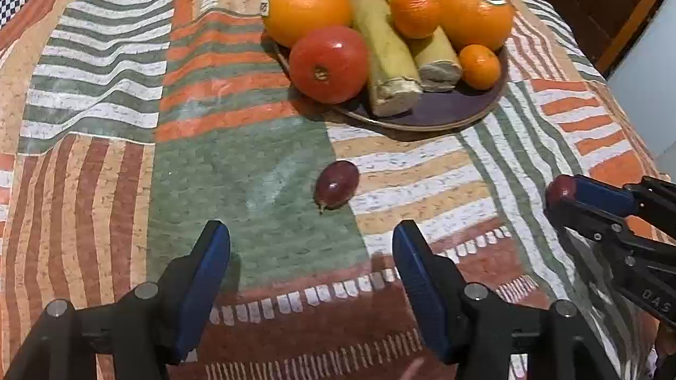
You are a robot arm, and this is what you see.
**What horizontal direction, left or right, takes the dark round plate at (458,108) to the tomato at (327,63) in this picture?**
left

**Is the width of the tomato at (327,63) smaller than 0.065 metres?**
yes

